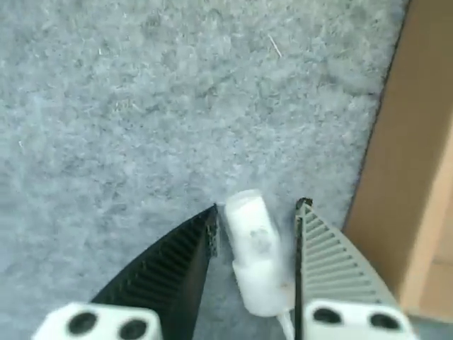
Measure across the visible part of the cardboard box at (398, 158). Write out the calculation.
Physical span ≈ 8.1 cm
Opposite edges: (398, 42), (398, 300)
Apparent span = 300 - 42 = 258 px
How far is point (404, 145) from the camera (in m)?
0.09
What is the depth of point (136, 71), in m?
0.11
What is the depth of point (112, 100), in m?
0.11
